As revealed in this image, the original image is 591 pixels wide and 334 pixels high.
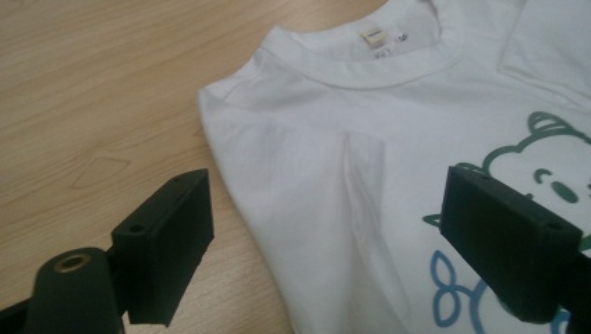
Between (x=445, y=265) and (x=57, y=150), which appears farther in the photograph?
(x=57, y=150)

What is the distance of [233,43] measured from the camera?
0.681 ft

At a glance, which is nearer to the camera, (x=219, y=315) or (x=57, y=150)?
(x=219, y=315)

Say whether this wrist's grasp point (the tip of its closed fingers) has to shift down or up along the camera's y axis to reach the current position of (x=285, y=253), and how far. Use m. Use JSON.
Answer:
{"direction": "down", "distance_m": 0.035}

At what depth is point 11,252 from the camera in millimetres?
147

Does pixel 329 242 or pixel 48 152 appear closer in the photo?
pixel 329 242

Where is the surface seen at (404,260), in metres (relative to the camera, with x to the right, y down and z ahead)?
(0.053, 0.046, 0.146)

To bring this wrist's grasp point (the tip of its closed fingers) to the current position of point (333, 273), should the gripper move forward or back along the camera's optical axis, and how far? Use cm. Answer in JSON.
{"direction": "forward", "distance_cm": 3.0}

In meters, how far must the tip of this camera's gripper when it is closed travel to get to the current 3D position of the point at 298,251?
0.05

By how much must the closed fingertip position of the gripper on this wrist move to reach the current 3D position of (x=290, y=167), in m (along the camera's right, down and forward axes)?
(-0.013, -0.007, 0.054)

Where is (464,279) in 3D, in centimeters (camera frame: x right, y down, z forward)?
(8.0, 5.3, 14.2)

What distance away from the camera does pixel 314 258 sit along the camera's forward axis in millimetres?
147

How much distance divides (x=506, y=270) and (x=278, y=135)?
129 mm

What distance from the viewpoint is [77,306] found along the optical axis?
4.9cm

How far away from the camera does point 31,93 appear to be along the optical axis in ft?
0.62

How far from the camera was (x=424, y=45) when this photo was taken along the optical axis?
0.21 meters

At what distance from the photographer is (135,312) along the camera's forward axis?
0.216 feet

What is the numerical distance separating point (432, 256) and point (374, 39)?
0.15 meters

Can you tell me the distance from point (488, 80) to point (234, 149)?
16.8 cm

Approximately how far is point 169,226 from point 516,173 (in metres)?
0.18

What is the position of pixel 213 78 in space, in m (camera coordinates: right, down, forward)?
(-0.053, -0.057, 0.195)

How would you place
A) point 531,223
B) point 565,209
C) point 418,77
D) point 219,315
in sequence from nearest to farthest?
point 531,223 → point 219,315 → point 565,209 → point 418,77

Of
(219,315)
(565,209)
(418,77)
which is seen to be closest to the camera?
(219,315)

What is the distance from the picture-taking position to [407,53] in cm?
20.4

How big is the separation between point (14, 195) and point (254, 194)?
12.8 cm

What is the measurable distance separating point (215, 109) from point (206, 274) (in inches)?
3.78

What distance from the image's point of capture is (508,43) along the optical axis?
20.9 cm
